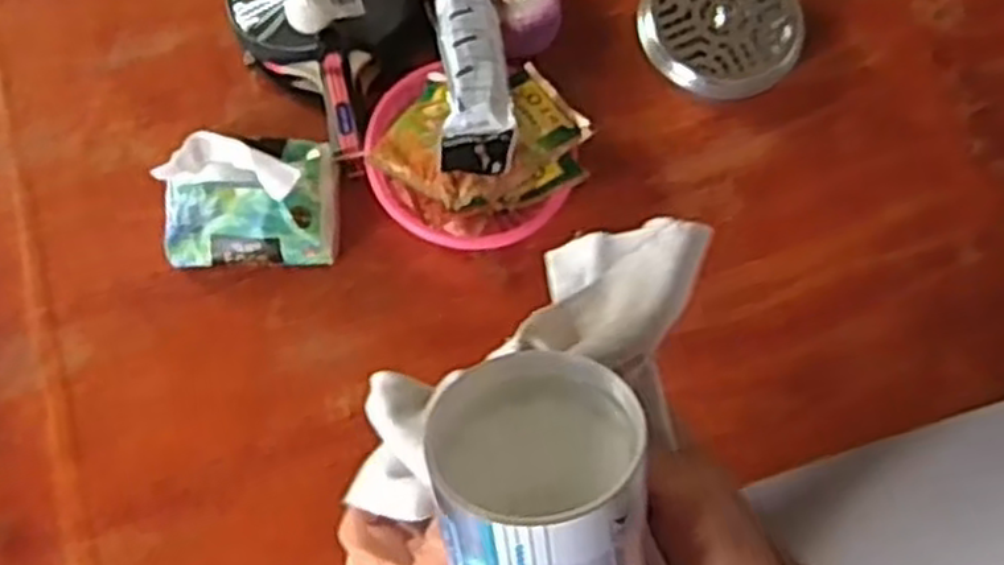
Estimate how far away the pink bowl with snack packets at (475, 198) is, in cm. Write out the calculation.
Edge pixels: (365, 135), (592, 135)
Actual size ≈ 19.0 cm
Size in the image = 592 - 365 = 227 px
Focal length ≈ 970 px
Distance = focal length · actual size / size in the image = 970 · 19.0 / 227 = 81.2 cm
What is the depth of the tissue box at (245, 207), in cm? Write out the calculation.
Edge pixels: (150, 174), (339, 174)
Actual size ≈ 15.2 cm
Size in the image = 339 - 150 = 189 px
Distance = focal length · actual size / size in the image = 970 · 15.2 / 189 = 78.0 cm
